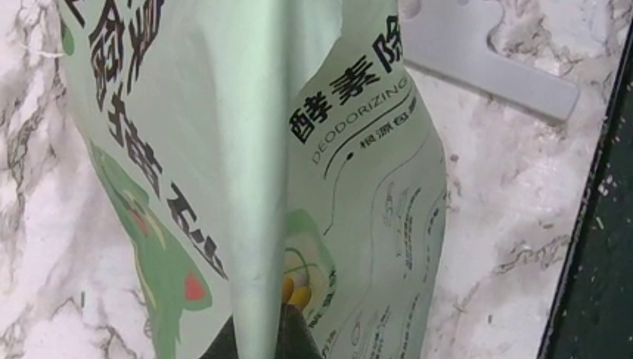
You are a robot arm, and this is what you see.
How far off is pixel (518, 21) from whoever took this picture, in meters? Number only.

0.359

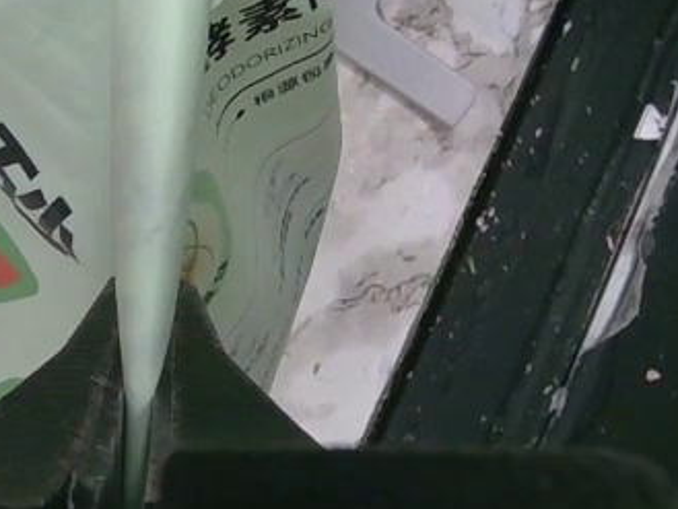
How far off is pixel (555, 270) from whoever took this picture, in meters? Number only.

0.390

